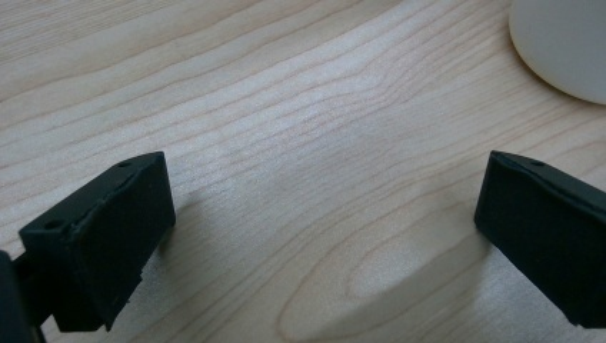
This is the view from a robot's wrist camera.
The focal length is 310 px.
<question>Give the 3D distance separating the spot at pixel x=120, y=289 and the spot at pixel x=105, y=103. [inches] No need to be exact. Answer in JSON.</question>
<answer>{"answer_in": 3}</answer>
<question>Judging by depth only, is the spot at pixel x=539, y=217 nearer to the viewer than the spot at pixel x=236, y=113? Answer in JSON.</question>
<answer>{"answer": true}</answer>
